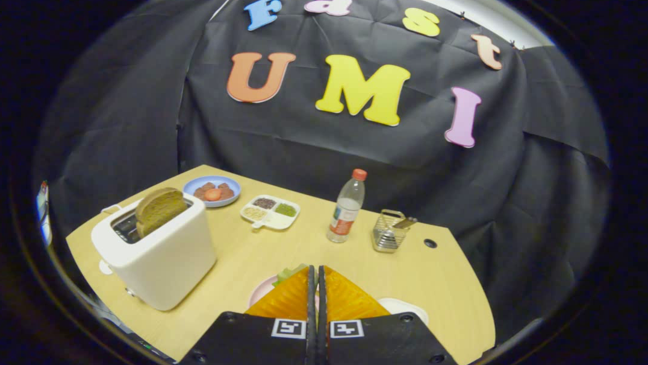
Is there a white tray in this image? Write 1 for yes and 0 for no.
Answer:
1
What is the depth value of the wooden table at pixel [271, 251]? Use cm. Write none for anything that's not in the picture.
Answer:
42.2
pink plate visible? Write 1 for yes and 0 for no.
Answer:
1
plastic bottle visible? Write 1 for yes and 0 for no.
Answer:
1
